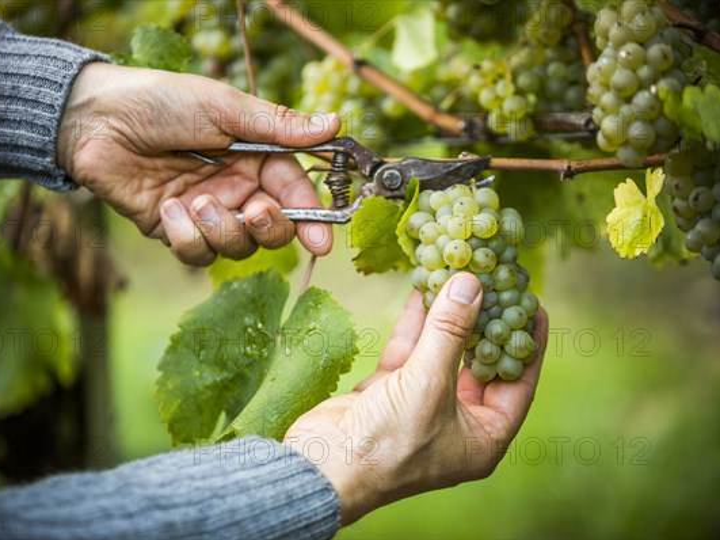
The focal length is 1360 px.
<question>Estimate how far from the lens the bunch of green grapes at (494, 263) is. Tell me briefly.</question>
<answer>Looks like 28.1 inches.</answer>
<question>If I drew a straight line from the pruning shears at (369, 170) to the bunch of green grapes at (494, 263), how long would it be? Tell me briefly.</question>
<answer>4.0 inches</answer>
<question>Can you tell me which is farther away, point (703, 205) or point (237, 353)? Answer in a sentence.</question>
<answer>Point (237, 353) is the farther one.</answer>
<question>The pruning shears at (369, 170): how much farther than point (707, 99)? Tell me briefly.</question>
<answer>Just about 4.8 inches.</answer>
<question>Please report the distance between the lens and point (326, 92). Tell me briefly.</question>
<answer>Somewhere near 36.6 inches.</answer>
